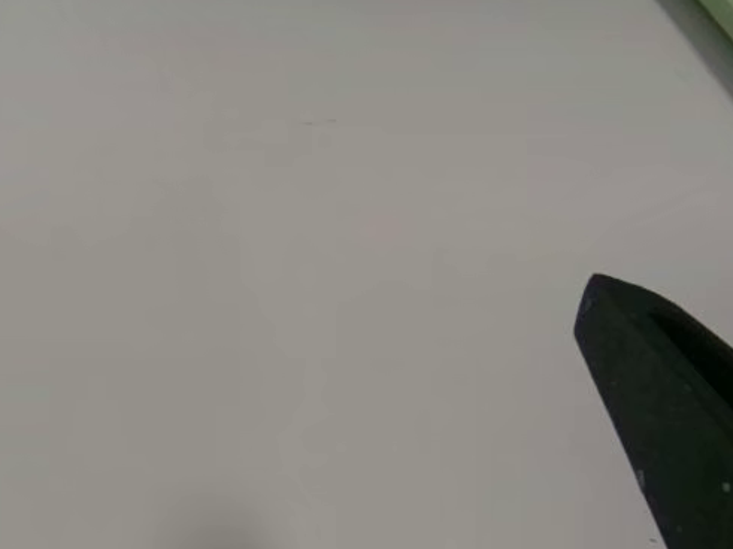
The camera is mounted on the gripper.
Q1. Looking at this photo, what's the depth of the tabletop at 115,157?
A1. around 29.1 centimeters

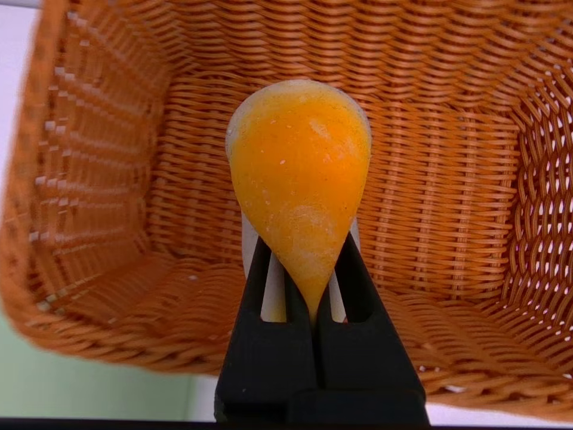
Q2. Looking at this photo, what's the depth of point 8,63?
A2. around 26.2 centimeters

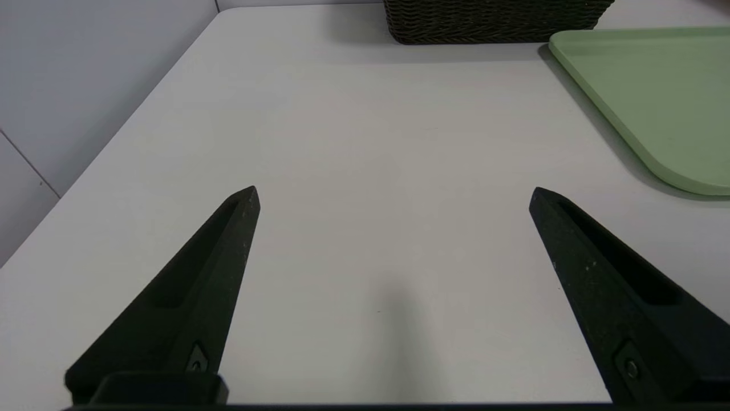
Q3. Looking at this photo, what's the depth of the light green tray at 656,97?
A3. around 33.0 centimeters

